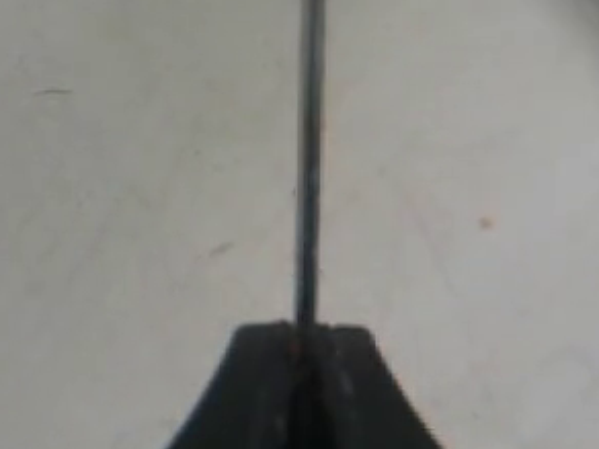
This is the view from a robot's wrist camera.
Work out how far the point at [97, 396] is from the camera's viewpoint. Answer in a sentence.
It's 20.4 centimeters away.
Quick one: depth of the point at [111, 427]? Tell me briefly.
20.4 centimeters.
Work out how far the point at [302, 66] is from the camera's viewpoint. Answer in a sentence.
That's 20.0 centimeters.
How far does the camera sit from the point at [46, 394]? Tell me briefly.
20.3 centimeters, roughly.
